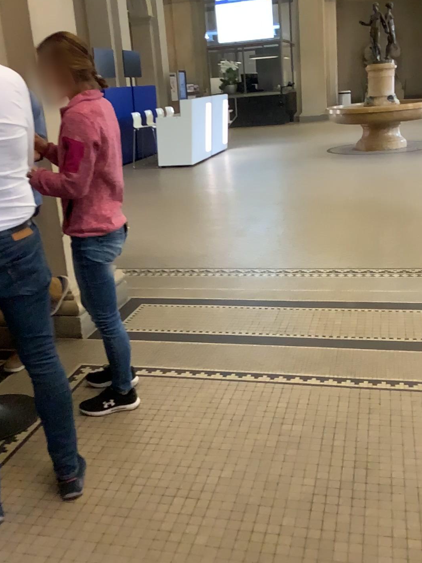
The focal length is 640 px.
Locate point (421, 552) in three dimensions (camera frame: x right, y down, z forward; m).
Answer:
(0.64, 0.82, 1.96)

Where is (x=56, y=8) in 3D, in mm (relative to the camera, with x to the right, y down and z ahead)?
(-855, -1514, 3462)

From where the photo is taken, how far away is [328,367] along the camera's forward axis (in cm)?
319

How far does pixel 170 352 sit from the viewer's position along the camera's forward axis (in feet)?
11.6

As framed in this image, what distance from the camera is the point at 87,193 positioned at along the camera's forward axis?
8.32 feet

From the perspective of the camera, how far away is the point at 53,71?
2425 mm

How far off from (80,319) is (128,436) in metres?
1.09

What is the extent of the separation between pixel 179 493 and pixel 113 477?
0.28m

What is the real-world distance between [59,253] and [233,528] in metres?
2.29

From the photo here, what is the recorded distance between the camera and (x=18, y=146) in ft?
6.60

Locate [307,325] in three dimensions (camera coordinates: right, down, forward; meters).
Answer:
(0.57, 0.25, 3.72)

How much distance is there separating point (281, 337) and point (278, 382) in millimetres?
542

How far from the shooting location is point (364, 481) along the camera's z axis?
2313mm

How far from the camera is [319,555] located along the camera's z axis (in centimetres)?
198

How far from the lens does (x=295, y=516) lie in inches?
85.1

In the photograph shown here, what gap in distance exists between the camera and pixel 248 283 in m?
4.51
